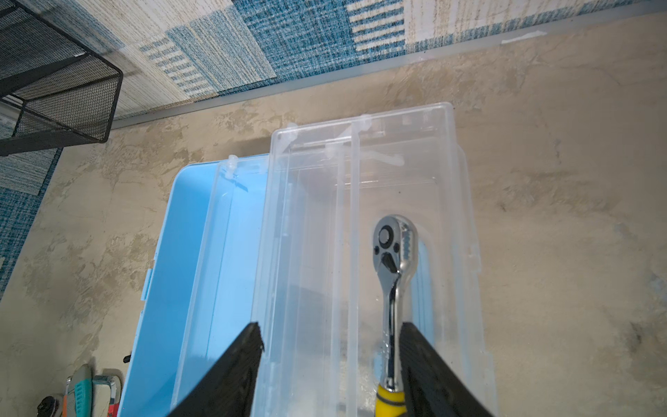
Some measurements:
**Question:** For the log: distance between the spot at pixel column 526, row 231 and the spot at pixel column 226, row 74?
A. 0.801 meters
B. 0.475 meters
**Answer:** B.

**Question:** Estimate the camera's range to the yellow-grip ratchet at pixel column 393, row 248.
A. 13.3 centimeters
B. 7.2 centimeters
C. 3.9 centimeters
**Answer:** A.

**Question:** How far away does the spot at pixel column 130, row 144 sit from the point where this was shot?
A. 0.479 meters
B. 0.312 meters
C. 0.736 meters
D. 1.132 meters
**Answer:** A.

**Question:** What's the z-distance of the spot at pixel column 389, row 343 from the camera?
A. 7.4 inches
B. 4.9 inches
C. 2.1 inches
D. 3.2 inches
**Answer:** B.

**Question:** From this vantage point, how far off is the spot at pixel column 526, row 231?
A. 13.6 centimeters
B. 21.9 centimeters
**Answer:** B.

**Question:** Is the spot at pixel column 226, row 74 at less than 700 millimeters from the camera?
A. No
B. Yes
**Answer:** B.

